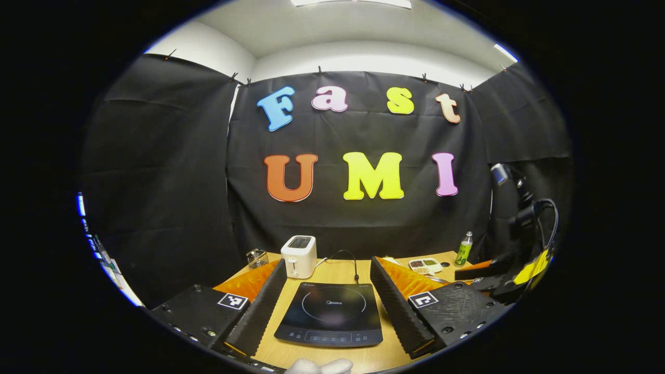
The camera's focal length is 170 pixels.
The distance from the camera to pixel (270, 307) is 81 millimeters.
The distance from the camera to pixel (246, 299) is 64 millimeters.
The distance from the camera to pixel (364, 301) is 388 millimeters.
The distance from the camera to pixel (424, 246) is 809 millimeters.
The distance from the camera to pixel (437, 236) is 806 millimeters.
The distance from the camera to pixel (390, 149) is 838 millimeters.
